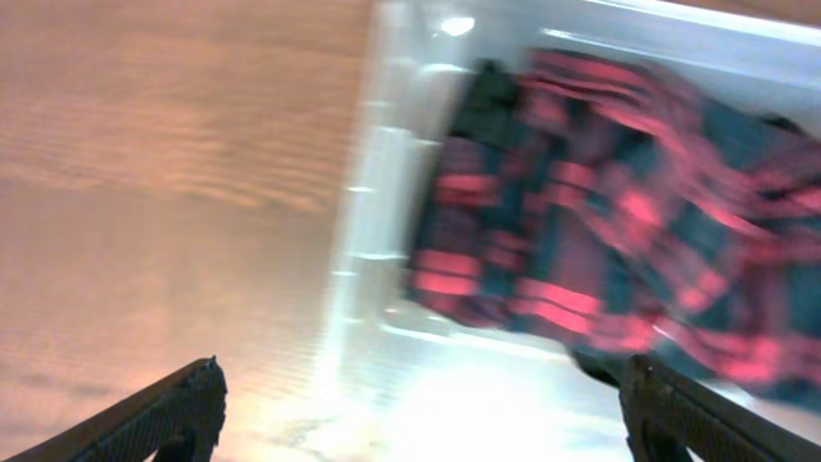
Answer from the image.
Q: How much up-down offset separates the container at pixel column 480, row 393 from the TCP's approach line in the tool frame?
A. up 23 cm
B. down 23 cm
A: B.
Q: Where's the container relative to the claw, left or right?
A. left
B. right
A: B.
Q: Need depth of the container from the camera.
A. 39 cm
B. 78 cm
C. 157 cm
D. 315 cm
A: A.
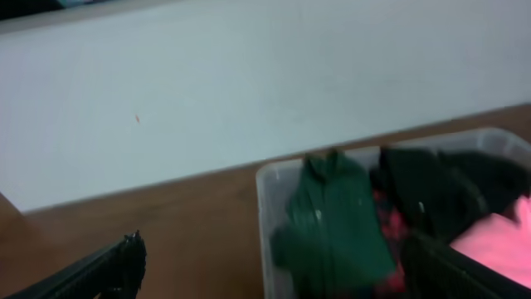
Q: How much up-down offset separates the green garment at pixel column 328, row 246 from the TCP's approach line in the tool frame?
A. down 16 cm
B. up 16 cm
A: A.
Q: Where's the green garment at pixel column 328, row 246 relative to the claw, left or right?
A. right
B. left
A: A.
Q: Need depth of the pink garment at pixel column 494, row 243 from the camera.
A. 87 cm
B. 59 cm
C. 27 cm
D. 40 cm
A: C.
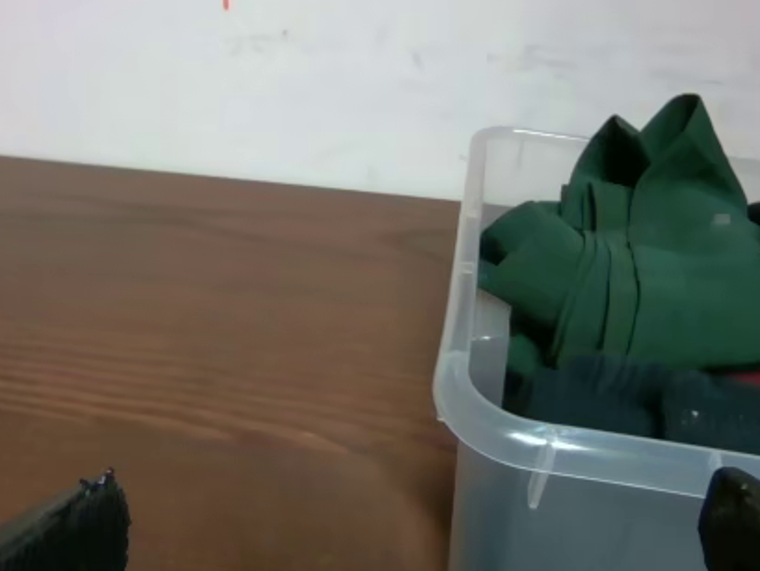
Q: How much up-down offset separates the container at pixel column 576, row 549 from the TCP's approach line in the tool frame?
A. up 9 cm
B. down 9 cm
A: B.
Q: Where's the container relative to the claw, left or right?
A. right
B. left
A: A.
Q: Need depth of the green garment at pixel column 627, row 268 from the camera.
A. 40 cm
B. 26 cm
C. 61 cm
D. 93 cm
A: B.
